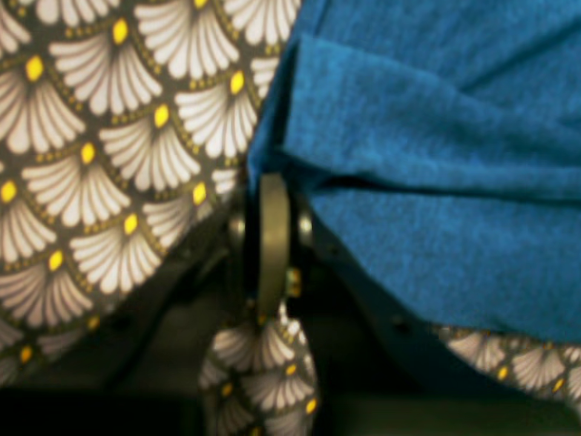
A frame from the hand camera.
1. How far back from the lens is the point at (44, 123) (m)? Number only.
0.096
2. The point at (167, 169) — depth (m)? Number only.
0.107
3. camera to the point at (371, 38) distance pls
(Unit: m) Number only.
0.114
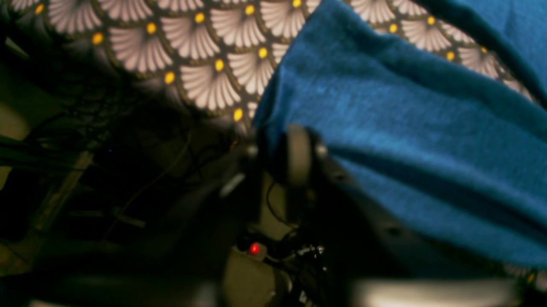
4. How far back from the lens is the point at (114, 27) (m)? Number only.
0.118
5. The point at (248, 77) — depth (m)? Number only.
0.125
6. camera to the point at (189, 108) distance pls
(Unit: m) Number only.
0.118
